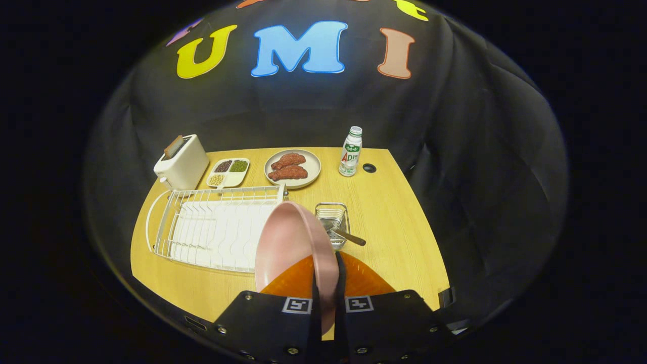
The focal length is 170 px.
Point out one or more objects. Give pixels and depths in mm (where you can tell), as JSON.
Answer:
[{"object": "white wire dish rack", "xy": [212, 227]}, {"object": "wire basket", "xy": [332, 217]}, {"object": "round pink plate", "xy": [287, 248], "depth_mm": 212}, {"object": "light wooden desk", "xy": [399, 223], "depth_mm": 450}, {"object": "toaster", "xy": [181, 163]}, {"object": "bottle", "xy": [351, 151], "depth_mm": 489}]

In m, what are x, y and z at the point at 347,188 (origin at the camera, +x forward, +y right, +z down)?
(0.543, 0.062, -0.002)

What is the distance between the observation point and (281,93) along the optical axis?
0.505m

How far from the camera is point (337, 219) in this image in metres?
0.414

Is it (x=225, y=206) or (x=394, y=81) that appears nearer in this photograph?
(x=225, y=206)

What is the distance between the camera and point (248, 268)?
315mm

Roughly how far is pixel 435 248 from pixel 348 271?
0.429 meters

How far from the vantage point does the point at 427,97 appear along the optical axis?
1.777 ft

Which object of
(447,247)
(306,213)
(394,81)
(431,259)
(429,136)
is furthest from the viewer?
(429,136)

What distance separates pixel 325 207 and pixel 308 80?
0.513 m

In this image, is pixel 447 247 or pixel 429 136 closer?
pixel 447 247

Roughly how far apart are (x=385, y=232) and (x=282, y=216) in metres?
0.320

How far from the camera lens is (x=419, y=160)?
82.8 cm

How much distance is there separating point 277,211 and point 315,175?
0.363 metres

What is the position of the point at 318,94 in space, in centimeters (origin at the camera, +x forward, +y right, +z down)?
(52.2, -3.9, -40.3)

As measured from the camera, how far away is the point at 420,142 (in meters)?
0.767

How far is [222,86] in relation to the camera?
1.390 ft

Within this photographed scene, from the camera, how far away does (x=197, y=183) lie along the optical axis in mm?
487
